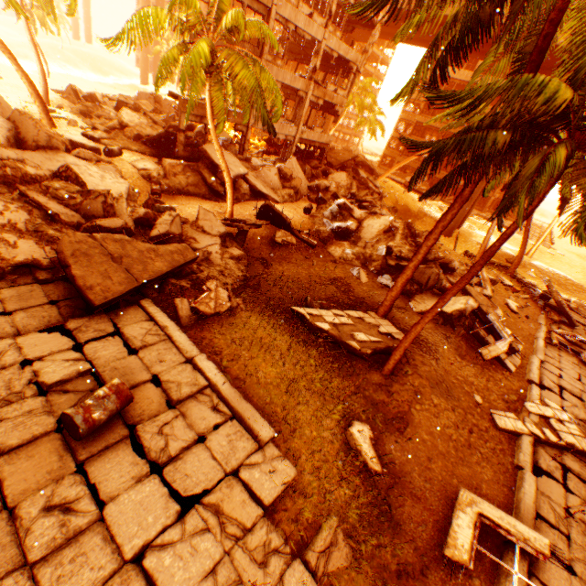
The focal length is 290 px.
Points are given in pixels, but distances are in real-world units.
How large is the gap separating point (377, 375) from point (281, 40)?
99.8 ft

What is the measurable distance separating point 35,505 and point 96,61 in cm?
8833

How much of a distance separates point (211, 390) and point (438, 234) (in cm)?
803

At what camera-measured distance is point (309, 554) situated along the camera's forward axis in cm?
461

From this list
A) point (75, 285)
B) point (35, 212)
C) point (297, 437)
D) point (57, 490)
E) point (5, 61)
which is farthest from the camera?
point (5, 61)

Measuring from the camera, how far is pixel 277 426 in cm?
639

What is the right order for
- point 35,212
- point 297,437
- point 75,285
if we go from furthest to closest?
1. point 35,212
2. point 75,285
3. point 297,437

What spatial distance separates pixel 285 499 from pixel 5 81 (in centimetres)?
3903

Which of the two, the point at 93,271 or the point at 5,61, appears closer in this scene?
the point at 93,271

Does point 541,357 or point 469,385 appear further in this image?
point 541,357

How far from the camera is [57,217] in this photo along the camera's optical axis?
348 inches

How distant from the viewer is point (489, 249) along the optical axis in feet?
23.5

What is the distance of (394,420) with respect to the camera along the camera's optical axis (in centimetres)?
831

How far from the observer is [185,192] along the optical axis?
16.5m

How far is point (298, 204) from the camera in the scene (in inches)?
822

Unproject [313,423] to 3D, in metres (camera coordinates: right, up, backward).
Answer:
(0.47, -2.95, -6.62)

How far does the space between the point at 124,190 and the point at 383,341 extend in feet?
41.9

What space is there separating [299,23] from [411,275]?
18176 mm

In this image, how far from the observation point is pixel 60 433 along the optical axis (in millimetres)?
4906

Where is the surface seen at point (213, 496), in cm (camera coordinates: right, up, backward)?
(-131, -336, -483)

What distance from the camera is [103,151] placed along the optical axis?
16.7m

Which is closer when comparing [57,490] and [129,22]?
[57,490]

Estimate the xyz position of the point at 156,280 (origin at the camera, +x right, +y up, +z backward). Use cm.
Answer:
(-396, 36, -848)
